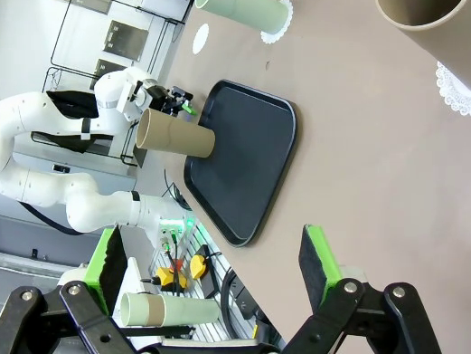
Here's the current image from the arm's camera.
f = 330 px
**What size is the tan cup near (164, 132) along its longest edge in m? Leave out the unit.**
0.167

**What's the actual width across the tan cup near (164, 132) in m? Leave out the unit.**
0.068

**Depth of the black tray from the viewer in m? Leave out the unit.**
0.612

